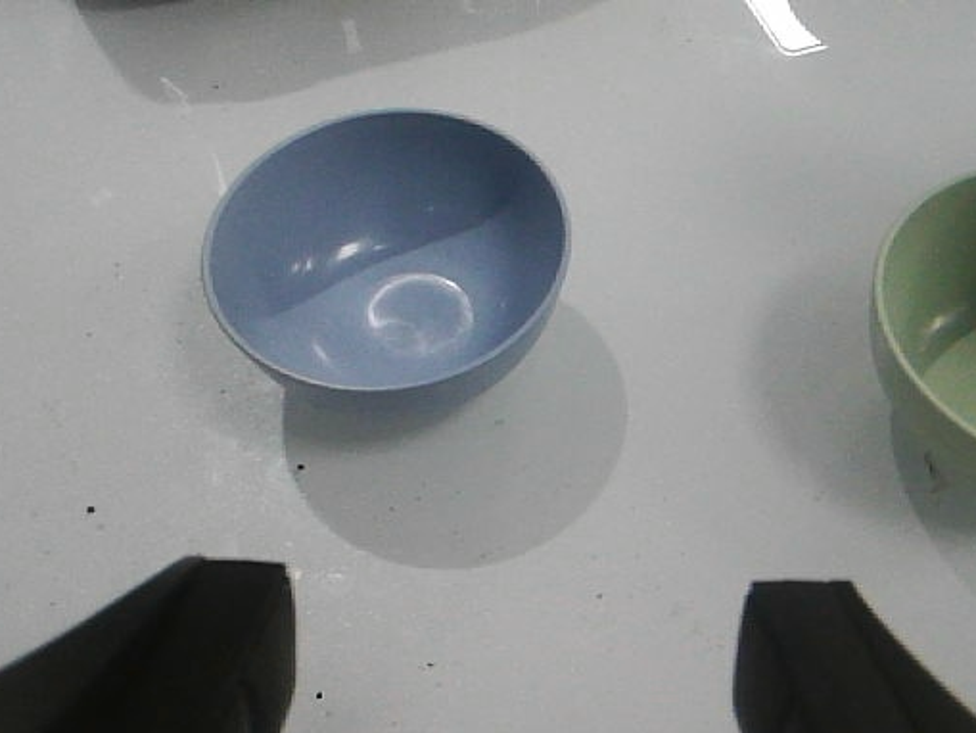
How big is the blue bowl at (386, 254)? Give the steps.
Real span ≈ 13.3 cm
Edges: (204, 259), (566, 259)
Span in the image = 566 - 204 = 362 px
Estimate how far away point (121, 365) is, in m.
0.39
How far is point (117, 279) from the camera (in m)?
0.42
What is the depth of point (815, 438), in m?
0.36
